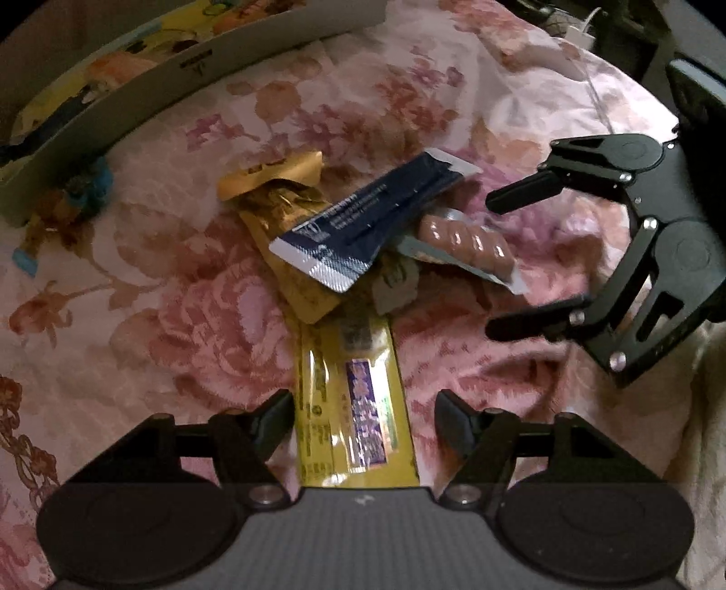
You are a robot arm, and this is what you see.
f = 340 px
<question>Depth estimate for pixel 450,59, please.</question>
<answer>About 24 centimeters</answer>
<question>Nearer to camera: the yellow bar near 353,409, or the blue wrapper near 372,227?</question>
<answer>The yellow bar</answer>
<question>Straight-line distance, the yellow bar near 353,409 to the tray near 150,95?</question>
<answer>About 23 centimeters</answer>
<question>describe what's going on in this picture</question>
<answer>a black gripper is reaching toward a gold wrapped bar on a pink floral cloth, with a few other small packets piled by it, an open box at the top left and another black gripper coming in from the right.</answer>
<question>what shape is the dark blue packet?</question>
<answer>it's a long, narrow rectangle.</answer>
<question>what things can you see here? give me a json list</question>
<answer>["floral cloth", "gold wrapped bar", "crumpled gold wrapper", "dark blue packet", "clear pack with brownish ribbed contents", "blue and orange crumpled item", "open box", "white plug with cable", "black robot grippers"]</answer>
